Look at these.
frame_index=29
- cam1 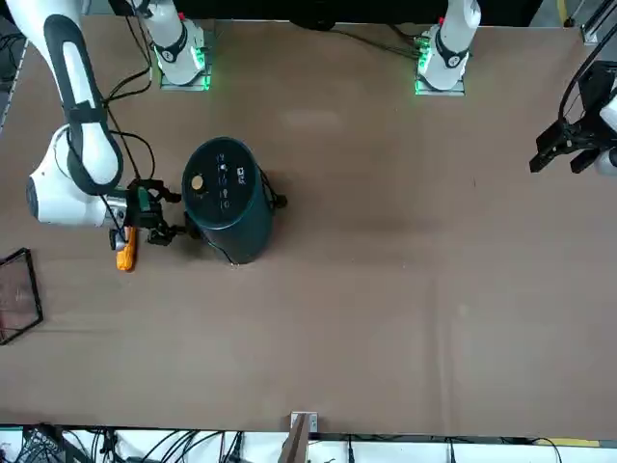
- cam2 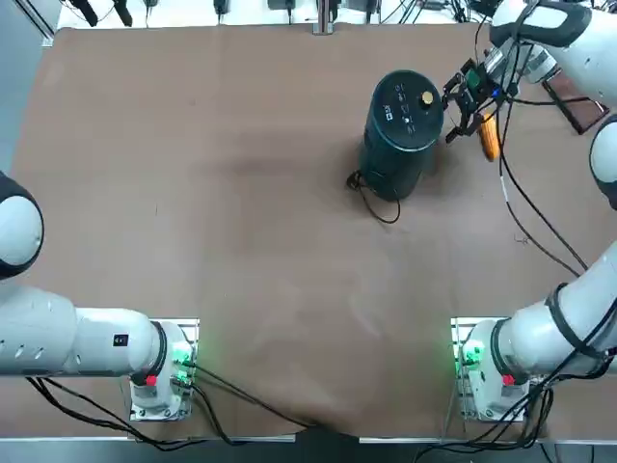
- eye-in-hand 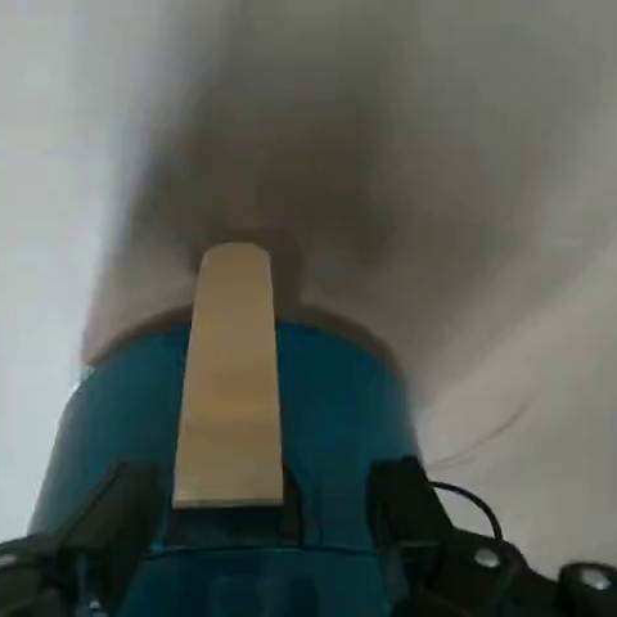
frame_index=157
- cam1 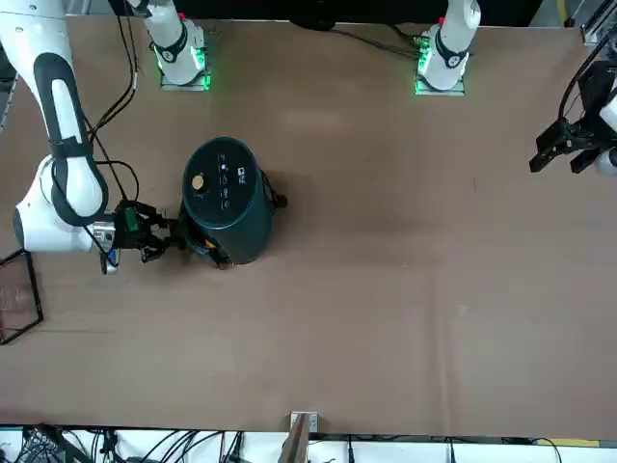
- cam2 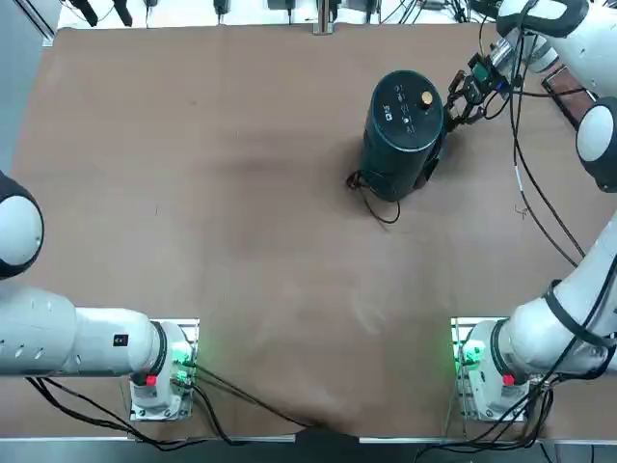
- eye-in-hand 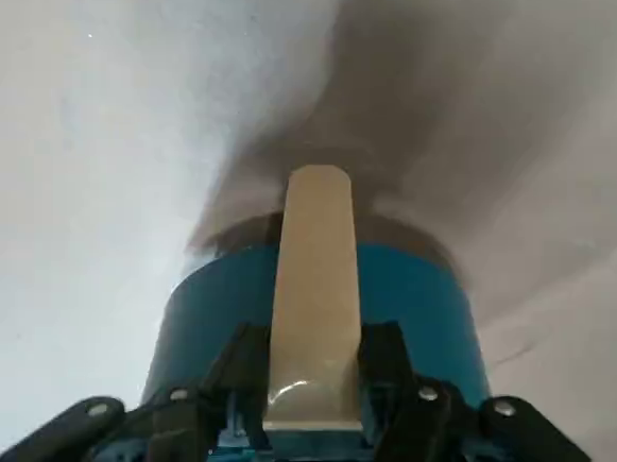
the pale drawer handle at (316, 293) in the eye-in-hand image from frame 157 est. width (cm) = 3
